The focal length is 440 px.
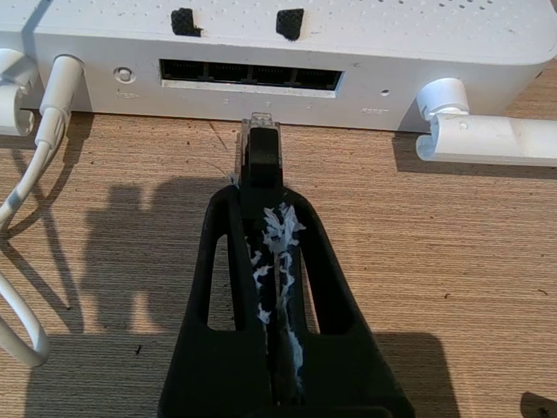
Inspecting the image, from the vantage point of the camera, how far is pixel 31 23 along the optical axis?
0.112 m

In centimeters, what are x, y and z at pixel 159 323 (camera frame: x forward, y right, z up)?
(11.5, -3.3, -3.2)

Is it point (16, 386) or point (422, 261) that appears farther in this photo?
point (422, 261)

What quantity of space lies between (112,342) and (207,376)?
2.08 inches

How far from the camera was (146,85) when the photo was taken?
131 millimetres

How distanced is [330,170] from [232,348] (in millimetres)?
85

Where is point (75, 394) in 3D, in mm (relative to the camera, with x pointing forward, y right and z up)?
(104, -52, -48)

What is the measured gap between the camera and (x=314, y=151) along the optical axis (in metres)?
0.150

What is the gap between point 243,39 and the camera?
4.75 inches

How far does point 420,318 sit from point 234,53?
0.302ft

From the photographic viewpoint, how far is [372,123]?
153 millimetres

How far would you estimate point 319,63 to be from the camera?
12.8 centimetres

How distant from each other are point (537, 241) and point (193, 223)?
109 mm

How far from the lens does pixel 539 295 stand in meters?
0.138

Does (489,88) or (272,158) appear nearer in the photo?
(272,158)

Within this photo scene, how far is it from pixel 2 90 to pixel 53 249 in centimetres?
4.7

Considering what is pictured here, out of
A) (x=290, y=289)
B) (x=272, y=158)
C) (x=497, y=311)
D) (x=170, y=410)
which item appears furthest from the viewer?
(x=497, y=311)

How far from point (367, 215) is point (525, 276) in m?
0.050

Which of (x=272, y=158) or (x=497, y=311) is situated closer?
(x=272, y=158)

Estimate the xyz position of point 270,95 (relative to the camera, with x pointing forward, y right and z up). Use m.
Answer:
(0.138, -0.003, 0.036)

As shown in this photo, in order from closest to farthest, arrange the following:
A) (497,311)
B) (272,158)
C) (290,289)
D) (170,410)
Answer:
1. (170,410)
2. (290,289)
3. (272,158)
4. (497,311)

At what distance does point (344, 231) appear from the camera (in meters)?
0.138

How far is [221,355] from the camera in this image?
0.074 metres
